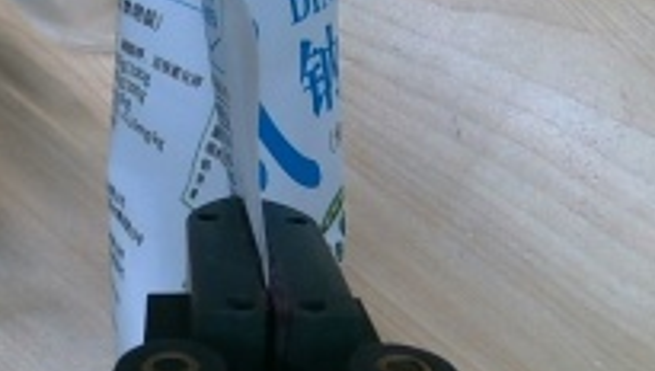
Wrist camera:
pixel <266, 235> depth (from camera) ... 104 millimetres
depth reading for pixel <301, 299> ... 83 millimetres
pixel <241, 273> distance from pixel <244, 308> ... 8 millimetres
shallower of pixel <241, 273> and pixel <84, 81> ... Pixel <241, 273>
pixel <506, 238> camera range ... 251 millimetres
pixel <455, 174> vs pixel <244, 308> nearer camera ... Pixel <244, 308>
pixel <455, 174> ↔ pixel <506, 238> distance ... 28 millimetres
